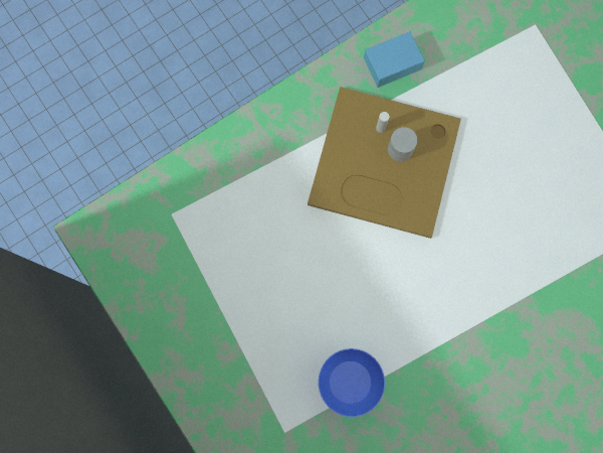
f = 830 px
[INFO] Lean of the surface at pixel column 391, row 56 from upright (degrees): 90
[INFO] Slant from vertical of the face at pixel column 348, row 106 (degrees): 90
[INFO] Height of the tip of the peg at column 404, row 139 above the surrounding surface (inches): 2
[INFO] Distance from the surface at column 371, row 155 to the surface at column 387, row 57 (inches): 6
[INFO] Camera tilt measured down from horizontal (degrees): 80
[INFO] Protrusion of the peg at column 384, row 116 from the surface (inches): 2
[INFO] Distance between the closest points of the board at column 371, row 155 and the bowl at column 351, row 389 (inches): 7
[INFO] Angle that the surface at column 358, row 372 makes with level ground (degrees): 0
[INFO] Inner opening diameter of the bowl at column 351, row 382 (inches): 3
